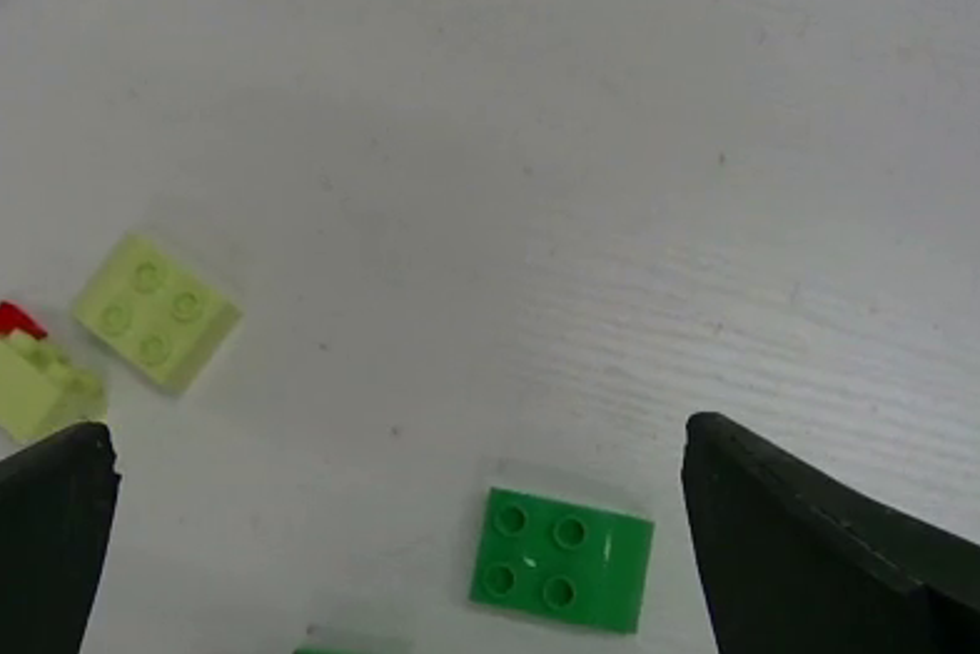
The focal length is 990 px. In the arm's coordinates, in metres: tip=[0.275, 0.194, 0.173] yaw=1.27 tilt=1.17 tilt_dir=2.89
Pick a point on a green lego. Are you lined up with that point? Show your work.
Green lego: at (557, 560)
Where the gripper would land, going straight down: (479, 519)
Offset right in the image: about 0.022 m
Offset up in the image: about -0.013 m
Image right, in the arm's axes = (cos(yaw), sin(yaw)) = (cos(1.27), sin(1.27)) = (0.296, 0.955)
Image up, in the arm's axes = (-sin(yaw), cos(yaw)) = (-0.955, 0.296)
Move = offset right * image right + offset up * image up = 0.022 * (0.296, 0.955) + (-0.013) * (-0.955, 0.296) = (0.019, 0.017) m
New position = tip + move = (0.275, 0.194) + (0.019, 0.017) = (0.294, 0.211) m
Distance to move = sqrt(0.019^2 + 0.017^2) = 0.025 m
Lined up (within 0.02 m)? 0.025 >= 0.02, so no
